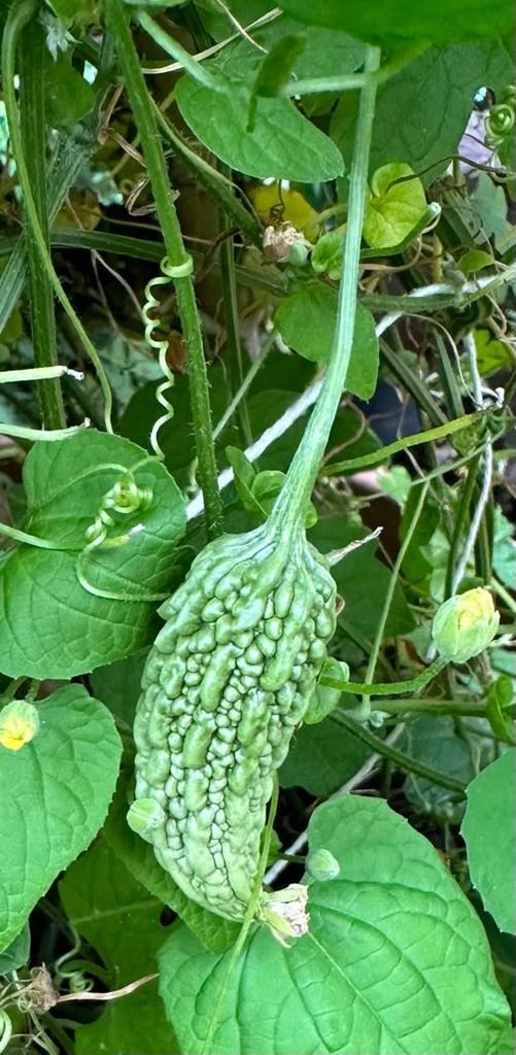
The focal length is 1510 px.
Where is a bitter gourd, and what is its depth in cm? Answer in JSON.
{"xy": [243, 656], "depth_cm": 37.7}
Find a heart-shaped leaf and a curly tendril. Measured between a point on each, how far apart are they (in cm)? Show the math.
Heart-shaped leaf: at (267, 136), depth ≈ 38.9 cm
Curly tendril: at (163, 343), depth ≈ 44.7 cm
Difference in the image plane ≈ 5.5 cm
Depth difference = 44.7 - 38.9 = 5.8 cm
Distance = √(difference in the image plane² + depth difference²) = √(5.5² + 5.8²) = 8.0 cm
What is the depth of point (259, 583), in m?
0.375
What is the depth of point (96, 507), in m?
0.414
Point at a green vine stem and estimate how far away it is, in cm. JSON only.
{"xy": [345, 326], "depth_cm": 36.6}
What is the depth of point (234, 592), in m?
0.378
